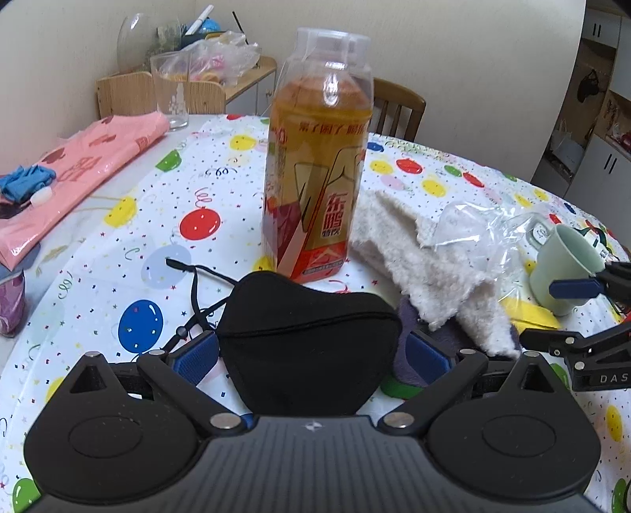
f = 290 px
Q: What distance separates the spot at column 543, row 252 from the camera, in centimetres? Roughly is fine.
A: 25
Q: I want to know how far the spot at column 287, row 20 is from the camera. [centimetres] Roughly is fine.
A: 82
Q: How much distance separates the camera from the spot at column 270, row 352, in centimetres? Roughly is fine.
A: 17
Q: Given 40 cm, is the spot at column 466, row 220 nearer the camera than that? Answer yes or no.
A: yes
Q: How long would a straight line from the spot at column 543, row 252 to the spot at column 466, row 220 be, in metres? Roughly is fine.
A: 0.10
